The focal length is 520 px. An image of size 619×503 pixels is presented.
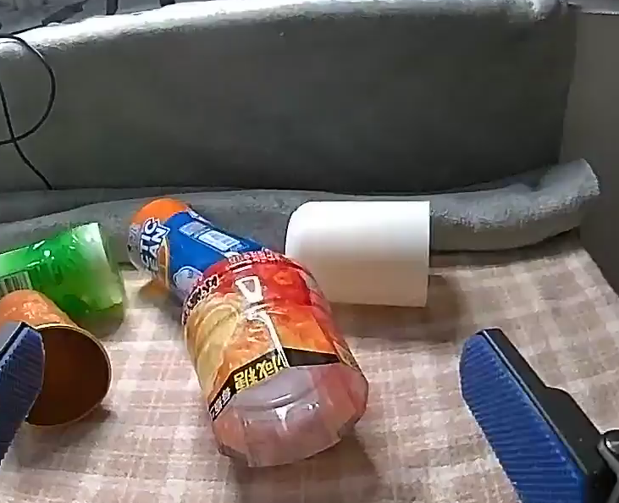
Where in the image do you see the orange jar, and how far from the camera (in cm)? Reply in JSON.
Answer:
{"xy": [275, 361], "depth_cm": 23.5}

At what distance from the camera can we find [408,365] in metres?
0.33

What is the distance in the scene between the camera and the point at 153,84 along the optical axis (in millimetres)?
414

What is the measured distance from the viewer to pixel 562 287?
1.244 feet

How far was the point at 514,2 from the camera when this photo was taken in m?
0.39

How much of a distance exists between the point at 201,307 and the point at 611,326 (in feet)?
0.94

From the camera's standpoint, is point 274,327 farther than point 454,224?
No

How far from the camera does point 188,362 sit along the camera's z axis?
345 mm

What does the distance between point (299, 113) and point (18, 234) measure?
0.928 ft

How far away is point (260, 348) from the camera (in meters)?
0.24

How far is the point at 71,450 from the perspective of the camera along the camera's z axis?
27.7cm

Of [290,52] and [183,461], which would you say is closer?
[183,461]

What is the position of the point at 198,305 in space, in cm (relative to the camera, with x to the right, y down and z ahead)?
(-6.0, 3.0, 28.2)

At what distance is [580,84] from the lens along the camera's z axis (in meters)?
0.42

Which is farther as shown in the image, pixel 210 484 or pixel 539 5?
pixel 539 5

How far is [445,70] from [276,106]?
0.487 ft

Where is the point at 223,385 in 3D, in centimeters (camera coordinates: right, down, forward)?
(-4.0, 6.4, 24.1)

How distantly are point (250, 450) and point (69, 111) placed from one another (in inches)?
13.25
